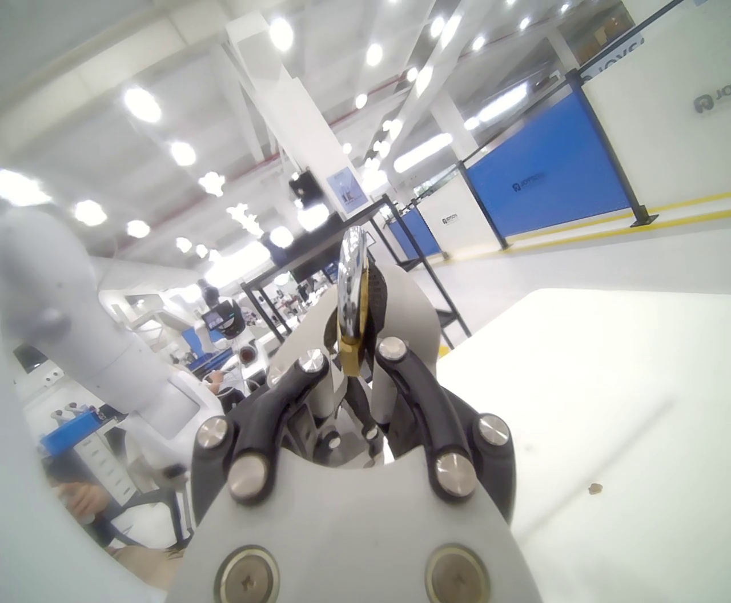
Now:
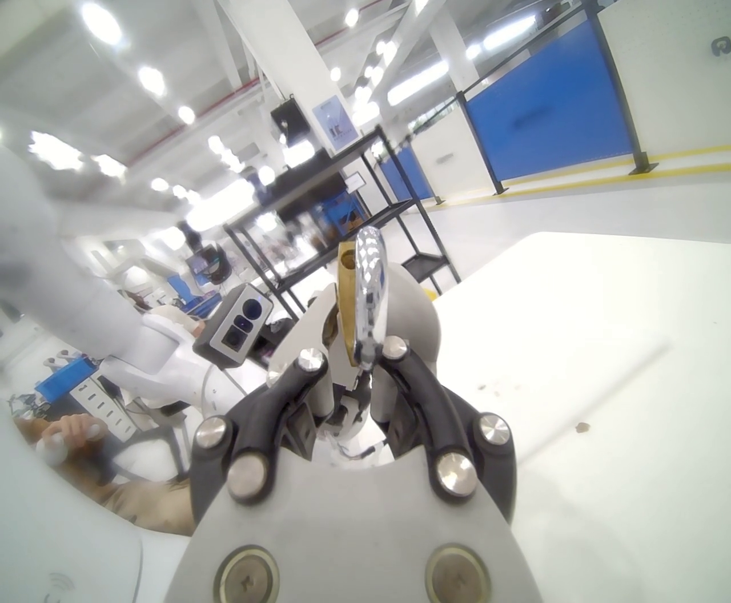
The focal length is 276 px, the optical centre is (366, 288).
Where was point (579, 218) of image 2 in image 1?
[586, 270]
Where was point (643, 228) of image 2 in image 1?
[651, 278]
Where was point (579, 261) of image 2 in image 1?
[582, 317]
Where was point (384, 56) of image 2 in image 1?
[390, 132]
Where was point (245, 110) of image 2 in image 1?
[266, 180]
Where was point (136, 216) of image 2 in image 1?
[159, 272]
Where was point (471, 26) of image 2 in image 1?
[468, 103]
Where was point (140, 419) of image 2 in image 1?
[141, 480]
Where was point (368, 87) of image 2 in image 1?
[377, 158]
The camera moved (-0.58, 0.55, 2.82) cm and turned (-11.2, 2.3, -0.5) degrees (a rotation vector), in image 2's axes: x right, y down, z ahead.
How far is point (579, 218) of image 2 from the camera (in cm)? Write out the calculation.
Same point in image 1: (586, 270)
Lens distortion: small
With the camera's turn undone = (586, 270) rotated by (11.2, -2.3, 0.5) degrees = (575, 218)
Shift in x = 575 − 579 = -4 px, too small to triangulate
Estimated depth ≈ 171.3 cm
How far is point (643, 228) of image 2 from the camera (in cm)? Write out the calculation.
Same point in image 1: (651, 278)
Lens distortion: too large to triangulate
Estimated depth ≈ 132.9 cm
